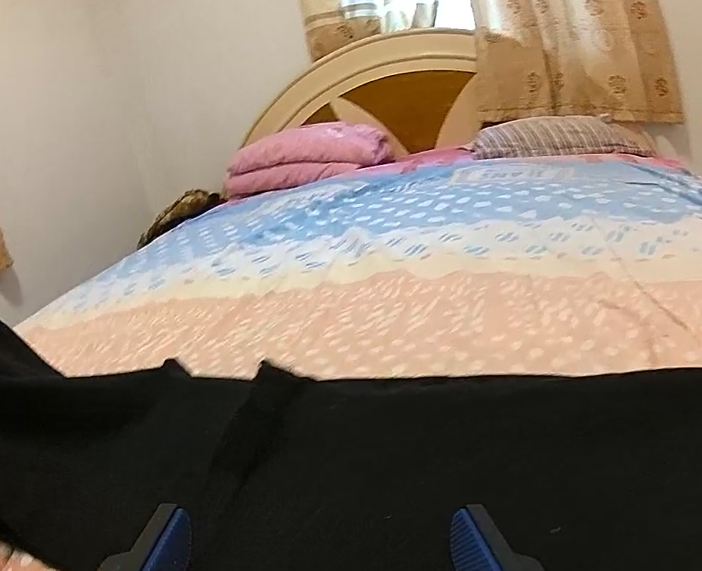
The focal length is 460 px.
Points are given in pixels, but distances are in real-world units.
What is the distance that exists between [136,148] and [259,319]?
2239mm

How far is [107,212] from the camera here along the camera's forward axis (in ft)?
6.736

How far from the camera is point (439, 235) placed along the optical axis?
596 mm

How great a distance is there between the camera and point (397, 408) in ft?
0.674

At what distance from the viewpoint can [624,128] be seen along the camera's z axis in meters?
1.483

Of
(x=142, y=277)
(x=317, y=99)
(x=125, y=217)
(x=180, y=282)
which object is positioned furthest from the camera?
(x=125, y=217)

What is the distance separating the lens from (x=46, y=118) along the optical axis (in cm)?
169.1

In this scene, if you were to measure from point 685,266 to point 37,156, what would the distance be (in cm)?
218.9

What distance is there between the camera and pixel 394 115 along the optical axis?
183.1 cm

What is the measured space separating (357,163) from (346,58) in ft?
1.979

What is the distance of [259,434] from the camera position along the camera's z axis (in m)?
0.209

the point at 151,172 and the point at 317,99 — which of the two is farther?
the point at 151,172

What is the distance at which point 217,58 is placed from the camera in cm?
197.3

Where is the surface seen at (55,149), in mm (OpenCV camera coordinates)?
(-1305, -700, 1742)

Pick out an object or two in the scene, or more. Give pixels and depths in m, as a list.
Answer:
- bed (538, 293): 0.369 m
- round headboard (403, 75): 1.756 m
- pillow (560, 139): 1.398 m

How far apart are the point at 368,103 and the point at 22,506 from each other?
1.893 meters

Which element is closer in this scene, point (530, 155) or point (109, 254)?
point (530, 155)

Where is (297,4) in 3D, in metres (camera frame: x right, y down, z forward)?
(-0.205, -1.282, 1.793)
